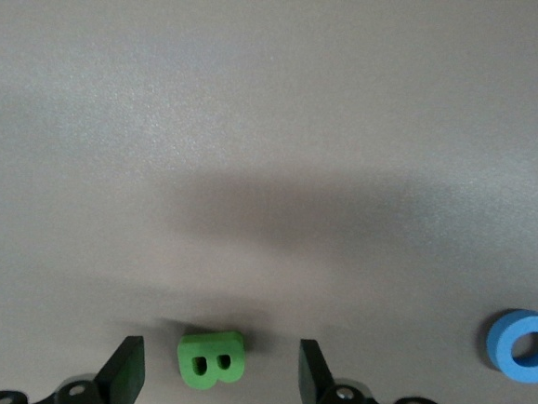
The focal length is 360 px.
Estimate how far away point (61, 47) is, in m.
0.154
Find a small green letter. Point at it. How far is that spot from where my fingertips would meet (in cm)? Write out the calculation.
Where the fingertips would meet: at (221, 363), depth ~ 16.4 cm
Small green letter: at (210, 357), depth ~ 16.9 cm
Ahead = object depth - fingertip depth = 16.9 - 16.4 = 0.5 cm
Right of the fingertips ~ -0.5 cm
Down from the fingertips ~ -0.1 cm
Total distance = sqrt(ahead**2 + right**2 + down**2) = sqrt(0.5**2 + (-0.5)**2 + (-0.1)**2) = 0.7 cm
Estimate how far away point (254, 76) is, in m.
0.154
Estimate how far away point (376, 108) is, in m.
0.154
